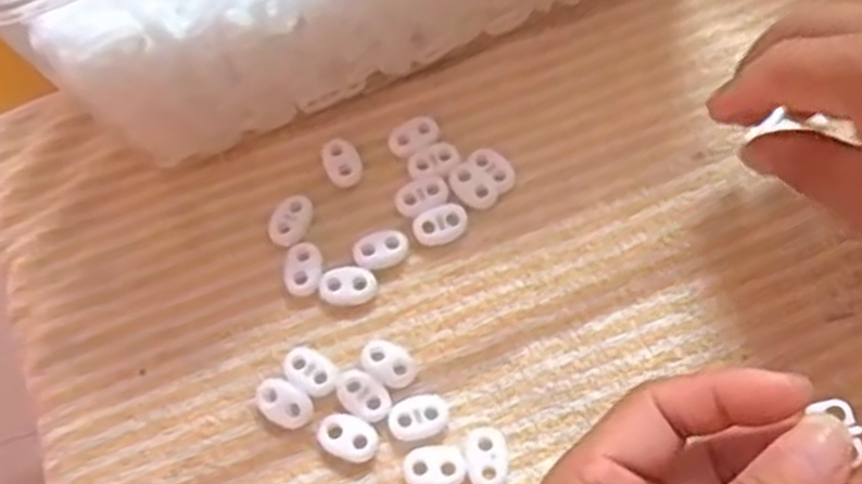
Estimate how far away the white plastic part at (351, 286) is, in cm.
34.3
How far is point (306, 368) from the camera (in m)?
0.326
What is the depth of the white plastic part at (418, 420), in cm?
31.9
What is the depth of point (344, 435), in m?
0.316
